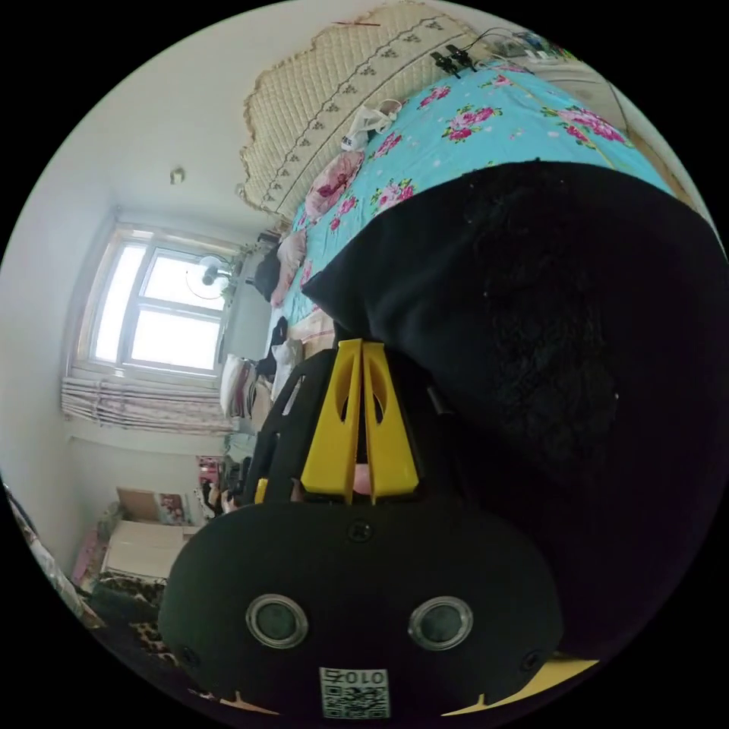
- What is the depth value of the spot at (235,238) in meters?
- 1.7 metres
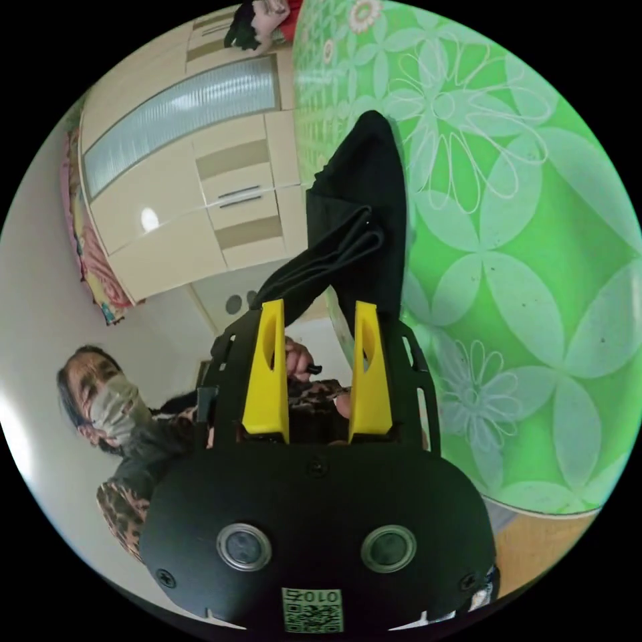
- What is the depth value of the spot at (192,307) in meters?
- 2.1 metres
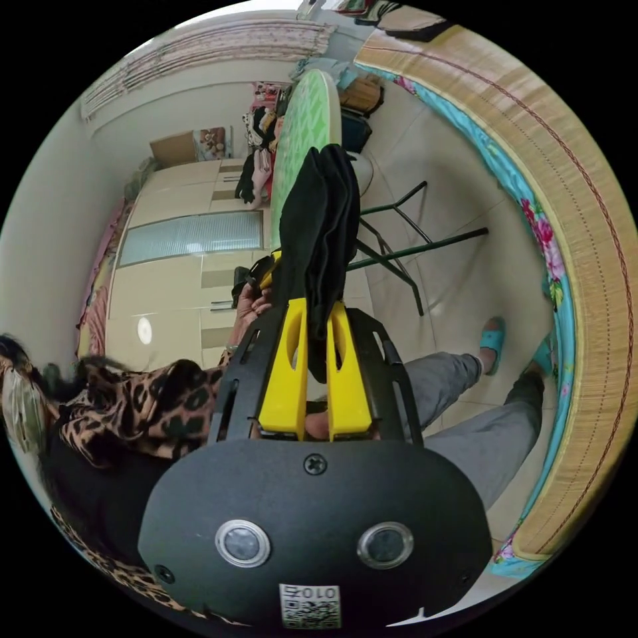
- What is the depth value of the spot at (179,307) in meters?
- 1.2 metres
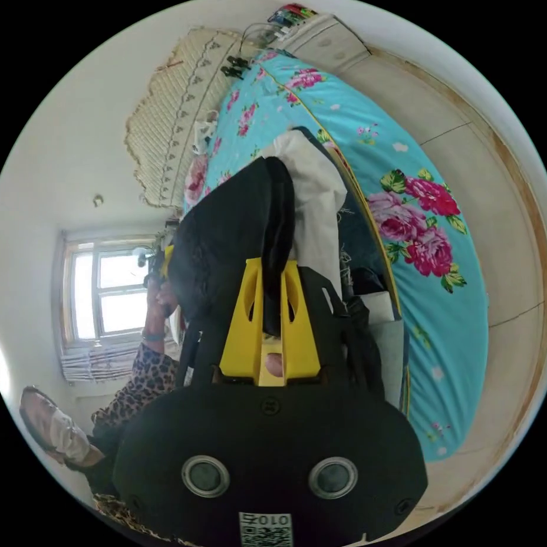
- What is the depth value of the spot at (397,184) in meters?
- 0.2 metres
